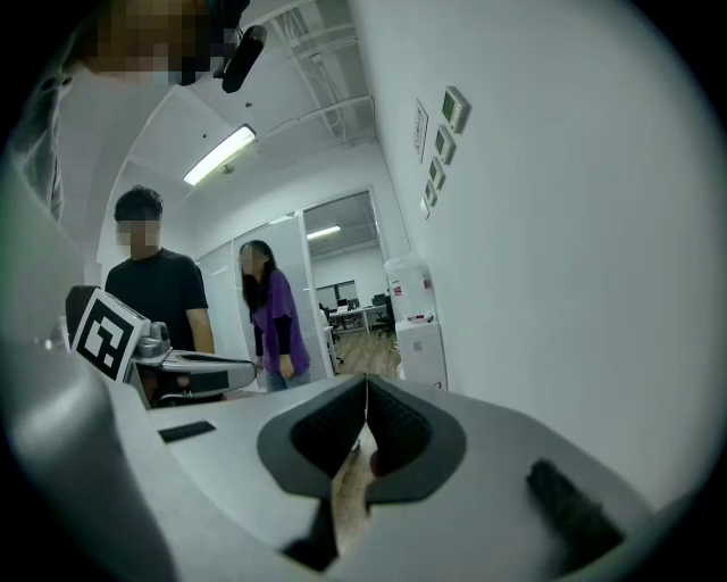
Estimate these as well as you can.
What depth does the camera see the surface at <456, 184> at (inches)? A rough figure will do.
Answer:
It's 16 inches away.
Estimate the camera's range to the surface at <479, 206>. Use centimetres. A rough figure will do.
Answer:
Its depth is about 33 centimetres.
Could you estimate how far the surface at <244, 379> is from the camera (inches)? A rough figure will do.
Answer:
Around 6 inches.
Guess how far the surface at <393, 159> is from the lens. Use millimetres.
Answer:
The depth is 1200 millimetres.
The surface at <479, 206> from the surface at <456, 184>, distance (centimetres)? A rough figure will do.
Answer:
Best guess: 13 centimetres.
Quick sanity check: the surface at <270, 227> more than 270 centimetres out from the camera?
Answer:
No
